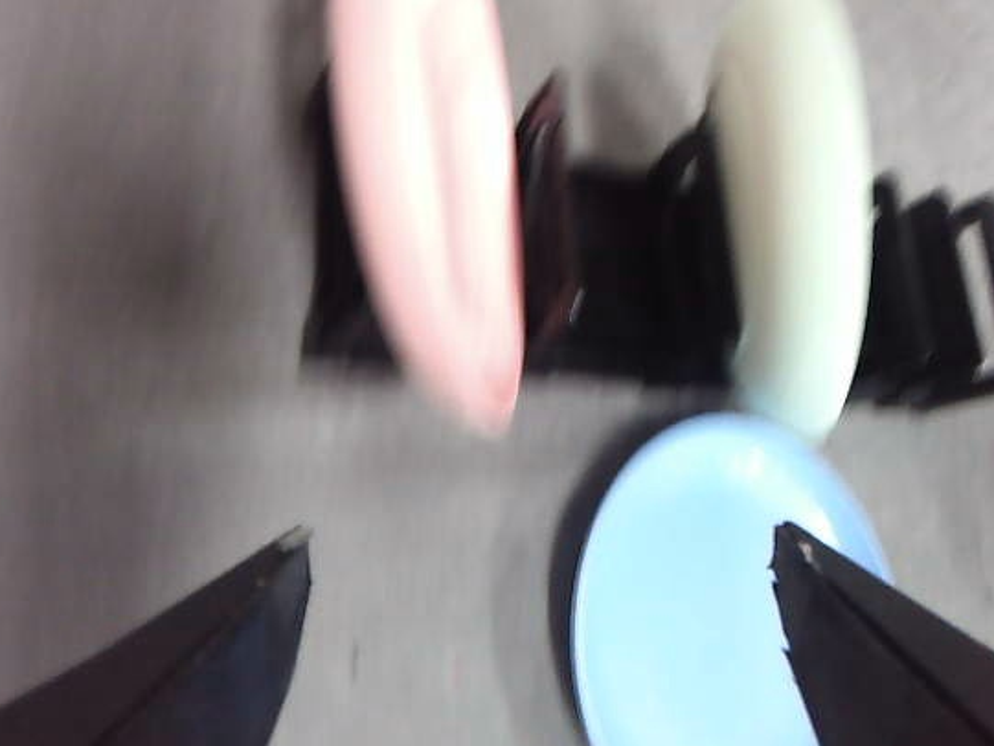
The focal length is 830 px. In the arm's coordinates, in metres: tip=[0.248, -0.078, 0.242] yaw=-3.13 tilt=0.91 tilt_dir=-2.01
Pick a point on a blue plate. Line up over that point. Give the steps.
Blue plate: at (689, 704)
Spot straight below the gripper: (246, 662)
Gap right in the image ≈ 0.197 m
Gap up in the image ≈ -0.012 m
Image right, in the arm's axes = (cos(yaw), sin(yaw)) = (cos(-3.13), sin(-3.13)) = (-1.000, -0.012)
Image up, in the arm's axes = (-sin(yaw), cos(yaw)) = (0.012, -1.000)
Move = gap right × image right + gap up × image up = 0.197 × (-1.000, -0.012) + (-0.012) × (0.012, -1.000) = (-0.197, 0.010) m
New position = tip + move = (0.248, -0.078) + (-0.197, 0.010) = (0.051, -0.068) m
Distance to move = √((-0.197)² + 0.010²) = 0.197 m
Lined up before moving (within 0.02 m)? 0.197 ≥ 0.02, so no
